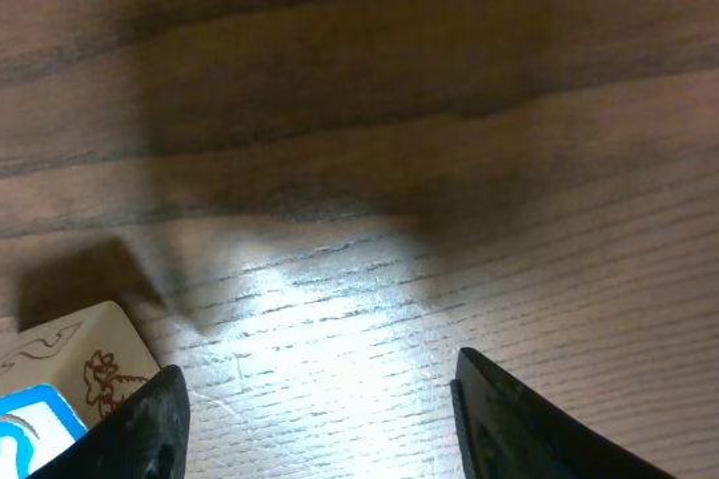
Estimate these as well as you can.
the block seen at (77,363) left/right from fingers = 1.8 in to the left
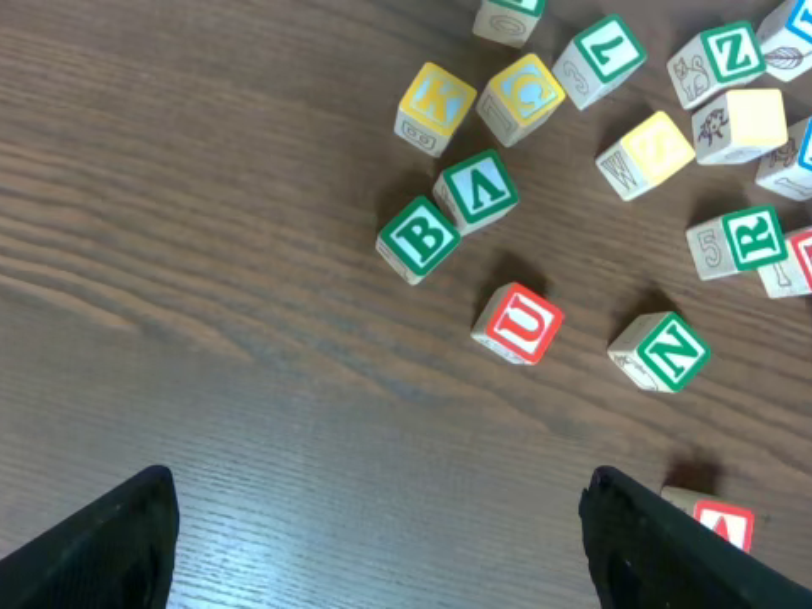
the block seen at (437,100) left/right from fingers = 1.2 in to the right
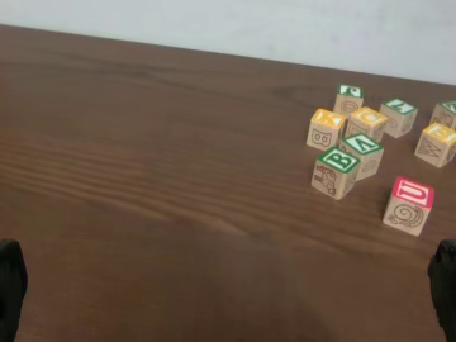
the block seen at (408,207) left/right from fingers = 5.7 in to the right
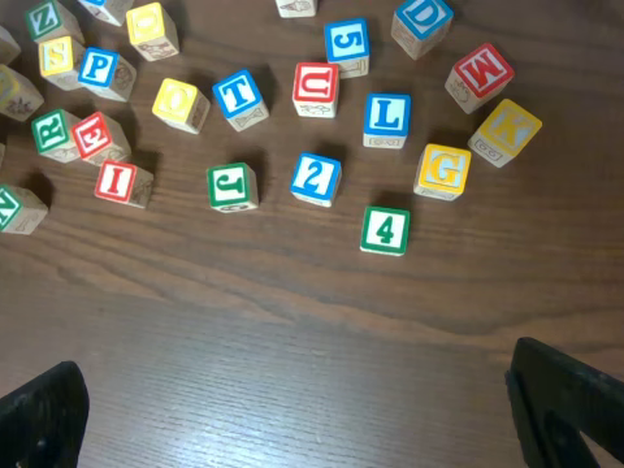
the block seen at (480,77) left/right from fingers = 5.2 in to the right
